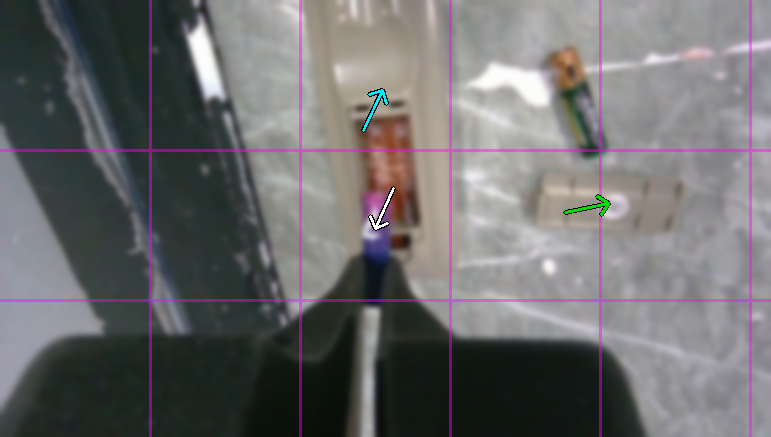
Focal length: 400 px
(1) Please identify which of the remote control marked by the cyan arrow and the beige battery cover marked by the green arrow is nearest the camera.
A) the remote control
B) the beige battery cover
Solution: A
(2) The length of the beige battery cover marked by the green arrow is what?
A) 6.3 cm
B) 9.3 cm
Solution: A
